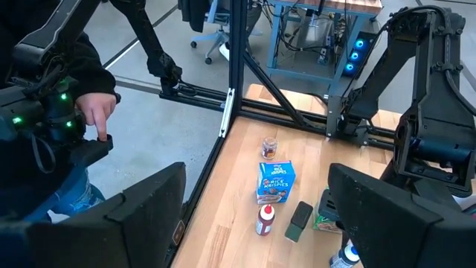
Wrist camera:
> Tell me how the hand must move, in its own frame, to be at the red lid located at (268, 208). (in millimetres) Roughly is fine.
53 to the right, then 261 down, then 307 forward
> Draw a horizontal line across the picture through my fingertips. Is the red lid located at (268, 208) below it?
yes
